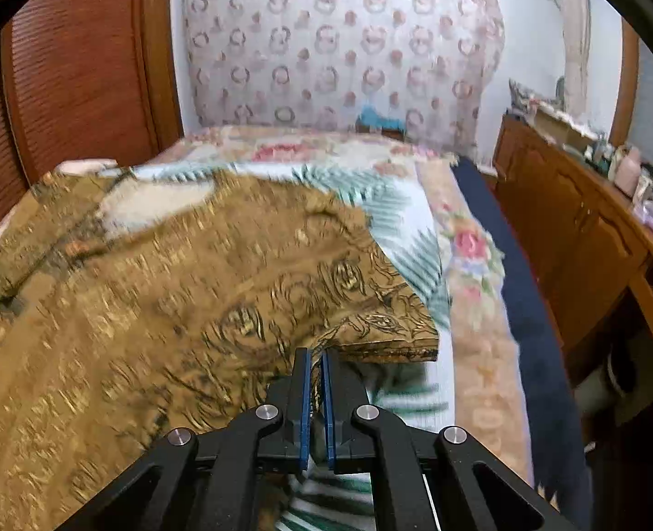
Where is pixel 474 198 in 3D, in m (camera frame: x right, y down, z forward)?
(0.522, -0.240, 0.887)

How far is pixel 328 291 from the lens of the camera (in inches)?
6.68

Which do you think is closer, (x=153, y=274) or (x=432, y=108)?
(x=153, y=274)

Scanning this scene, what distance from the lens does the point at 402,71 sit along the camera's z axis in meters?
1.508

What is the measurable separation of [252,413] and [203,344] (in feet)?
0.292

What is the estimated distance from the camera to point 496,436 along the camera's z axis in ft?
0.962

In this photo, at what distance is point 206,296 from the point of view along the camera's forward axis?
0.172m

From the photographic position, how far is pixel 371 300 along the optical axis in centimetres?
15.8

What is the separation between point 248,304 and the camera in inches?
6.55

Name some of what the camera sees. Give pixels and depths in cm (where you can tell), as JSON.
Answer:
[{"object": "wooden cabinet", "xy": [583, 248]}, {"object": "wooden door", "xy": [79, 73]}, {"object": "leaf-print sheet", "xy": [409, 229], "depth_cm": 24.1}]

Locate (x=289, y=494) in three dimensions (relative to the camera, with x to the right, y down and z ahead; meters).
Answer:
(-0.015, 0.100, 0.094)

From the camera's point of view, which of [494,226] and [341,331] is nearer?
[341,331]

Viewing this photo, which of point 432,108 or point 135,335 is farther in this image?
point 432,108

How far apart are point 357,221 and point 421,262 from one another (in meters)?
0.061

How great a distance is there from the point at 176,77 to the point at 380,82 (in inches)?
59.52

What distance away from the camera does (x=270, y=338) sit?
0.480 ft

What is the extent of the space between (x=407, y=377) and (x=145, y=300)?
6.86 inches

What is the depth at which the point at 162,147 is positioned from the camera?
1184mm
